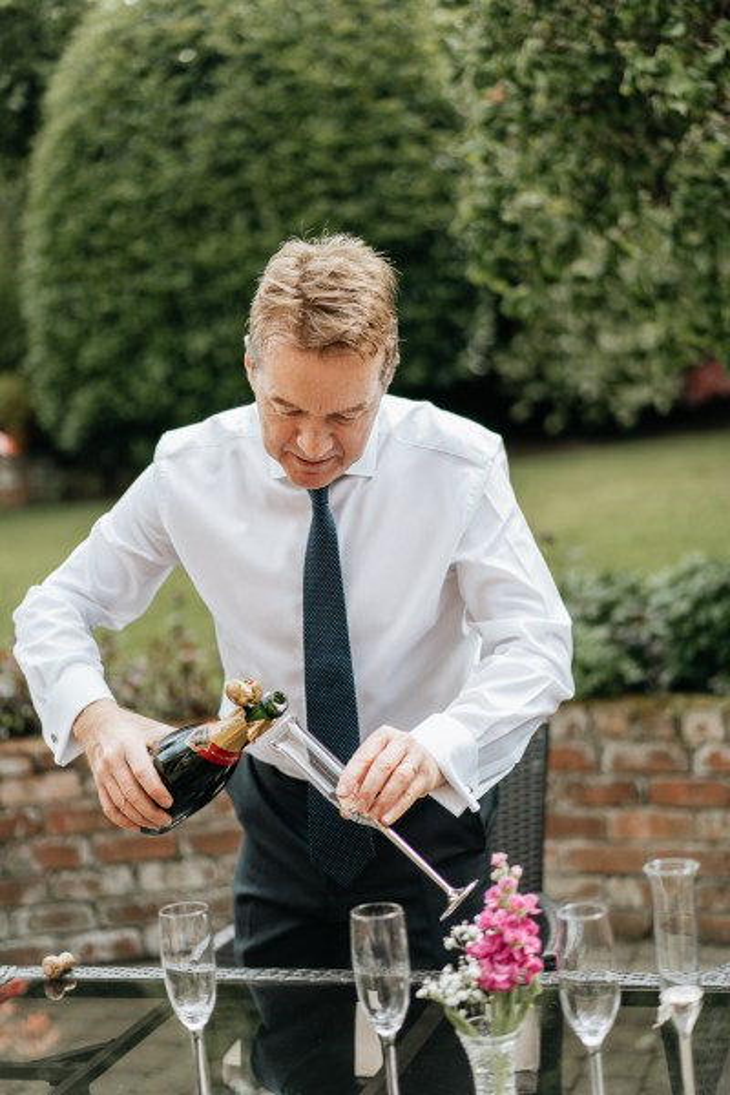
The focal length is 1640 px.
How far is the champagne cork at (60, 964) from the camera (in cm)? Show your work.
Edge pixels: (41, 964), (75, 964)
Actual size ~ 5.6 cm
Size in pixels = 75 - 41 = 34 px
Depth = focal length * actual size / size in pixels = 1640 * 5.6 / 34 = 270.1 cm
